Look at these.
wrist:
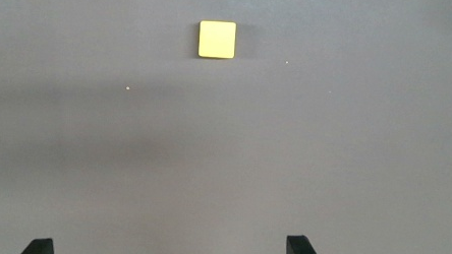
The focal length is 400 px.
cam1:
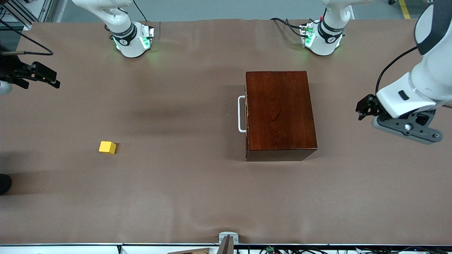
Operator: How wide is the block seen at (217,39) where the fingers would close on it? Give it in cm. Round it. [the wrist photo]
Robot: 5 centimetres
